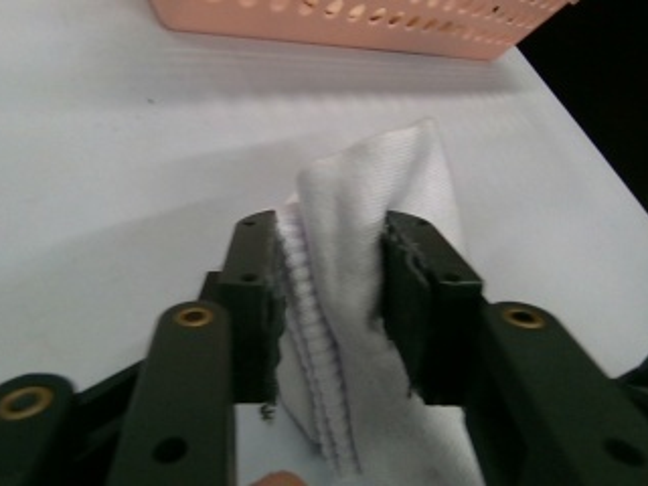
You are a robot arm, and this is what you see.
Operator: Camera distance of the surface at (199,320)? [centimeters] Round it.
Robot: 7 cm
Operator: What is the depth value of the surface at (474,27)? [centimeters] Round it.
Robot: 27 cm
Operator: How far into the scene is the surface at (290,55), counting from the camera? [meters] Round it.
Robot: 0.20 m
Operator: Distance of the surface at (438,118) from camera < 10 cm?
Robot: no
